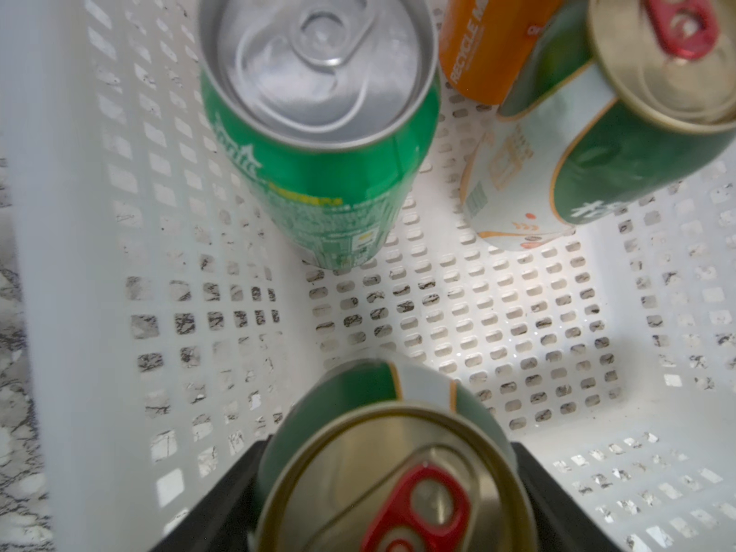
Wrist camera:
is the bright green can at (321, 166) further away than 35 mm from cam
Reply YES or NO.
YES

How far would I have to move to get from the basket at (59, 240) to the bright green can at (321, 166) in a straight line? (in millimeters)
About 68 mm, straight-line.

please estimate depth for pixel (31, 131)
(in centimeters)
Approximately 8.2 cm.

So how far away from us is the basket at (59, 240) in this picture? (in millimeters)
It's about 81 mm away.

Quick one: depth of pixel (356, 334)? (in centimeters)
Looks like 17.6 cm.

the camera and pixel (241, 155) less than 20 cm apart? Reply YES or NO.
YES

